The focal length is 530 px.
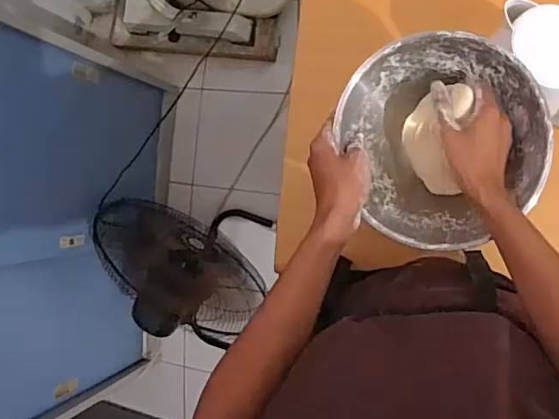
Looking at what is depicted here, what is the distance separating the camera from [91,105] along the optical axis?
1225mm

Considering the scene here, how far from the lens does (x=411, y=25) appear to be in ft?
2.53

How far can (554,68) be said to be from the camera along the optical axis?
0.53 meters

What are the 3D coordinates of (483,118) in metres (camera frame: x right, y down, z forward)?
(0.213, -0.092, 0.521)

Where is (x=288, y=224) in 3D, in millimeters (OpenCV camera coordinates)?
(14, 22, 814)

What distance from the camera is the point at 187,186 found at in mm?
1631

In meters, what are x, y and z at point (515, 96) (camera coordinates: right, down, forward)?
(0.275, -0.128, 0.566)

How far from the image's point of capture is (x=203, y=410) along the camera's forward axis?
1.479ft

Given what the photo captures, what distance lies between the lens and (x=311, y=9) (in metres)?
0.80

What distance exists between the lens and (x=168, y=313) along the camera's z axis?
1.32m

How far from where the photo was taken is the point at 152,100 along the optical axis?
5.007ft

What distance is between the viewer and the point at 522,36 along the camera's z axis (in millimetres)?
536
